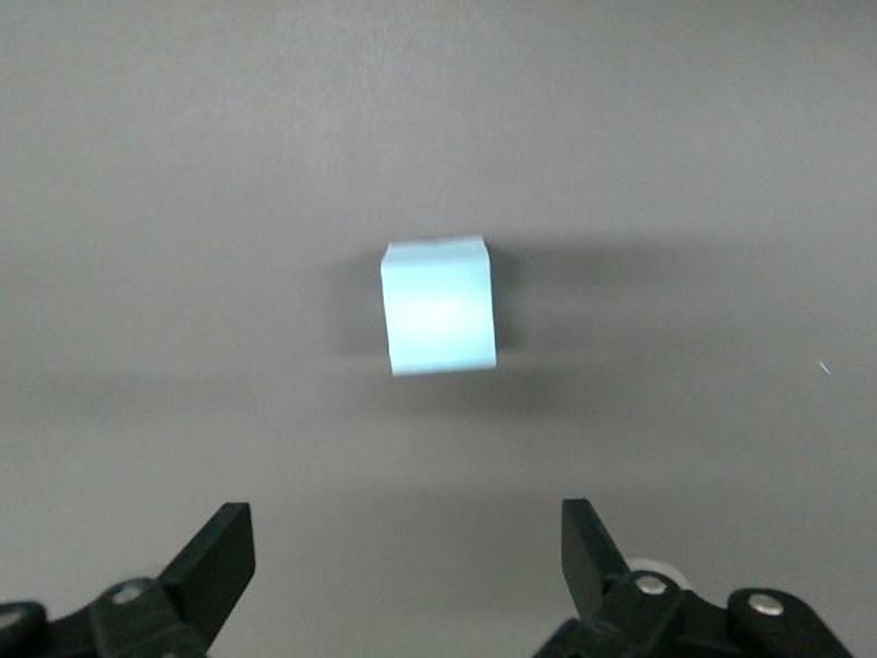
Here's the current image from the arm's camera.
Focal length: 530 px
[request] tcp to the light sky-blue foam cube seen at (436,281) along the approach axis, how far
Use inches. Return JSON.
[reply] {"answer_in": 4.6}
